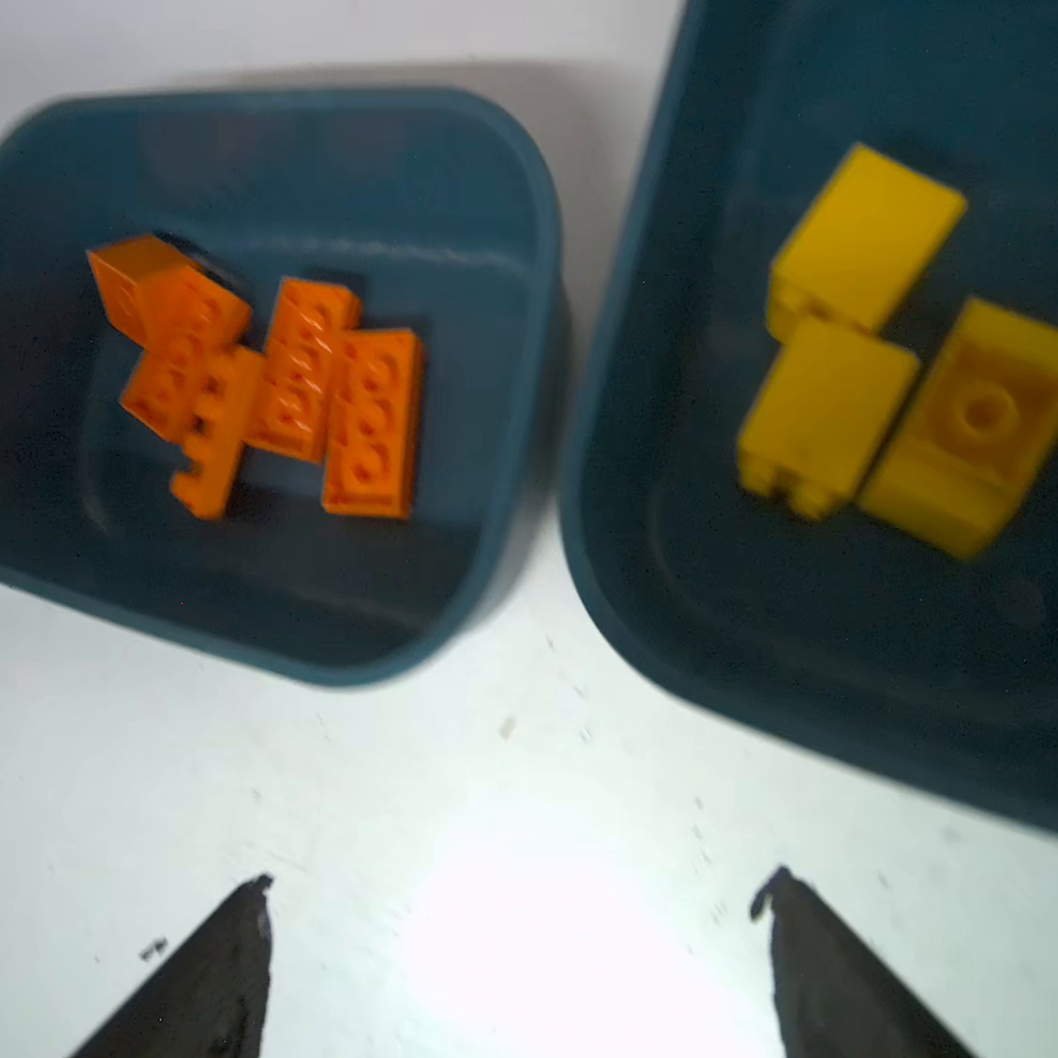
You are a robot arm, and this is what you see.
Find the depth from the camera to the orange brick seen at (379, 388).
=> Its depth is about 24.0 cm.
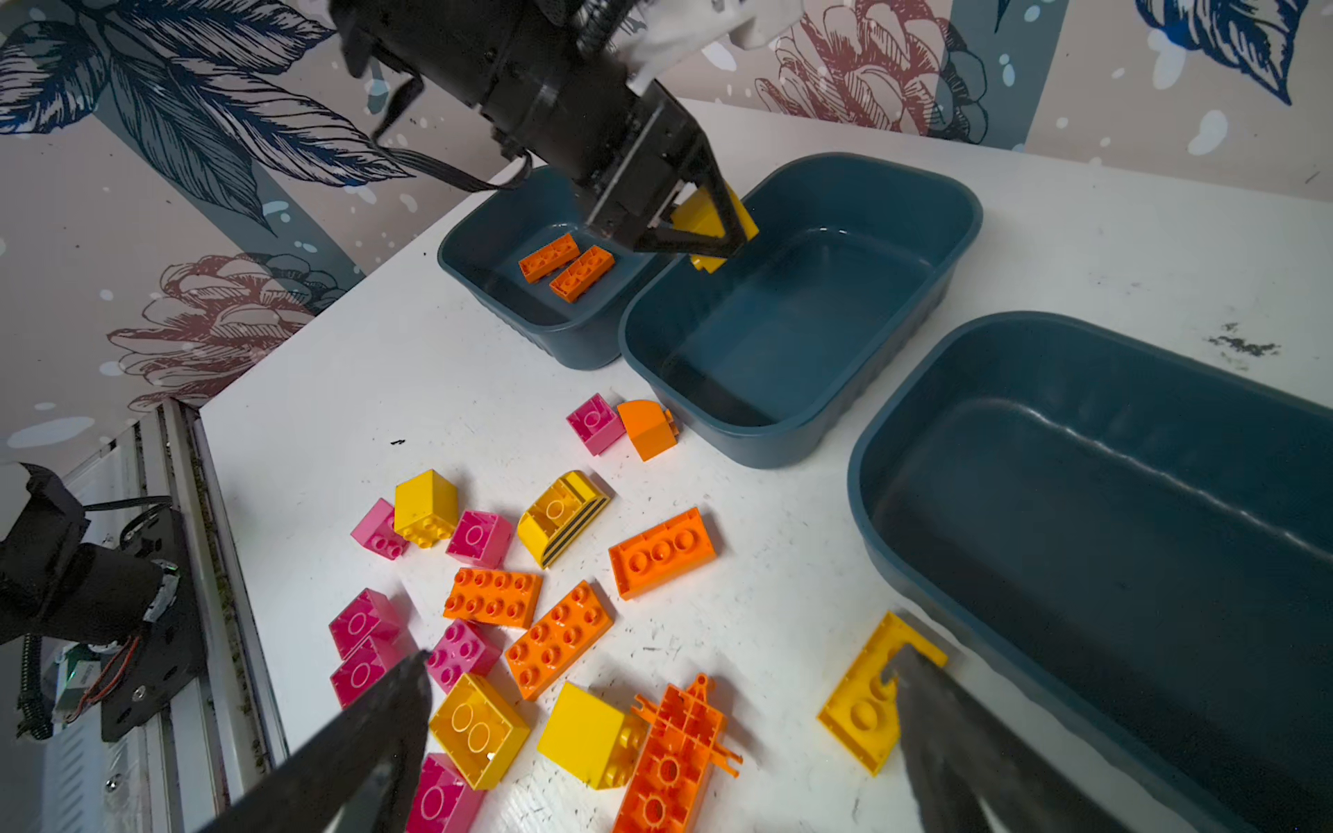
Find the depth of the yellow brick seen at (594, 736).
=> Its depth is about 23.3 cm.
